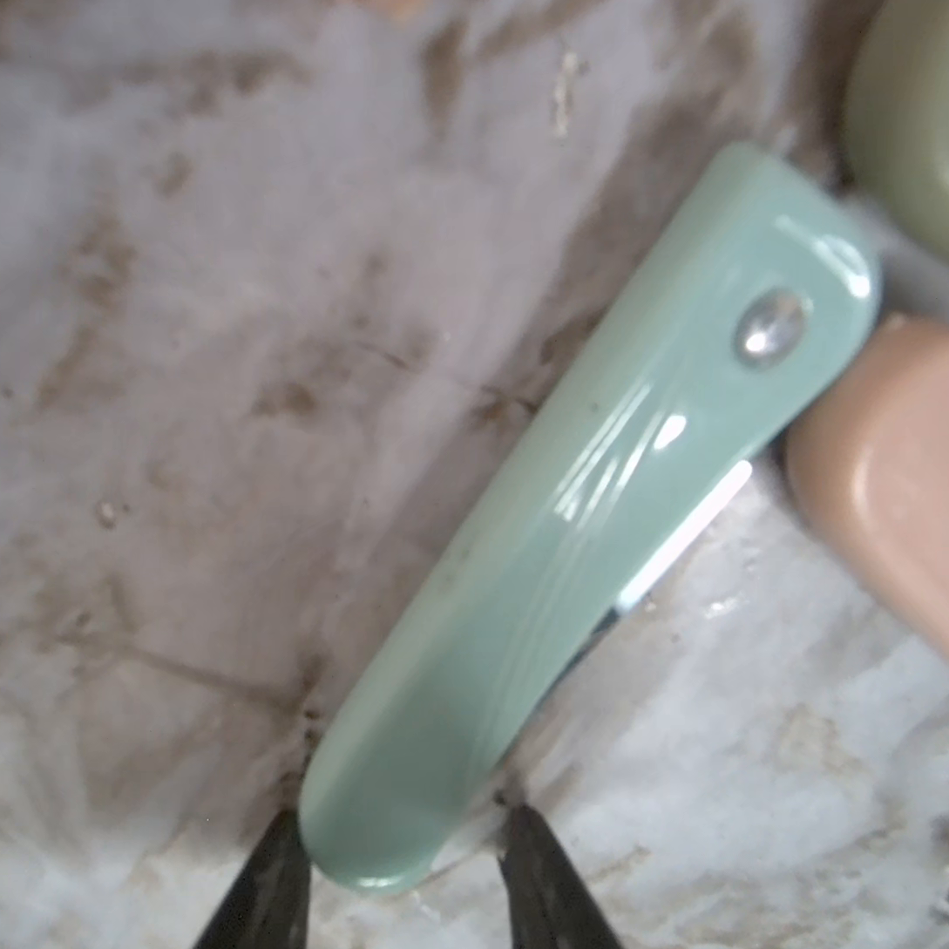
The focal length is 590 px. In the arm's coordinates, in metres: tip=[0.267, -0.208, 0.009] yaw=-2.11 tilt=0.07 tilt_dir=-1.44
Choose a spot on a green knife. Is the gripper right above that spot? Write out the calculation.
Green knife: pixel (735, 322)
Where the gripper would land: (409, 836)
Gap right in the picture ≈ 0.031 m
Gap up in the picture ≈ 0.077 m
Picture right, in the arm's axes = (cos(yaw), sin(yaw)) = (cos(-2.11), sin(-2.11)) = (-0.513, -0.858)
Picture up, in the arm's axes = (-sin(yaw), cos(yaw)) = (0.858, -0.513)
Move = gap right × picture right + gap up × picture up = 0.031 × (-0.513, -0.858) + 0.077 × (0.858, -0.513) = (0.050, -0.066) m
Target = tip + move = (0.267, -0.208) + (0.050, -0.066) = (0.317, -0.274) m
Length of the move = √(0.050² + (-0.066)²) = 0.083 m
Lined up (within 0.02 m)? 0.083 ≥ 0.02, so no
